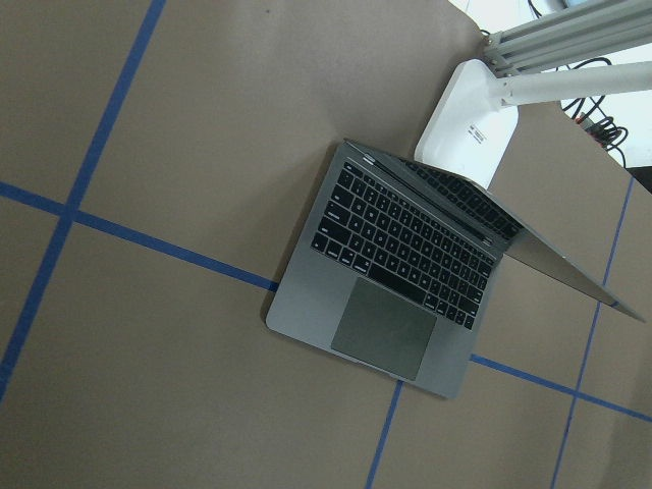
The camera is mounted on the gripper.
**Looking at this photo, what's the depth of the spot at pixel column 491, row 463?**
27.0 inches.

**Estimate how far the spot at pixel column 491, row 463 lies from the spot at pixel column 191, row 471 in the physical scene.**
17.7 inches.

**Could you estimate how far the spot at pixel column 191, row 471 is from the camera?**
17.6 inches.

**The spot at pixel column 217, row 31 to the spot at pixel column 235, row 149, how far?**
4.2 inches.

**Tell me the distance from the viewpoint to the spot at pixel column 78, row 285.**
15.2 inches.

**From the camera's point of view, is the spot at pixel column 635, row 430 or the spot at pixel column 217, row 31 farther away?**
The spot at pixel column 635, row 430.

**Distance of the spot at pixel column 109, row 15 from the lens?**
15.1 inches.

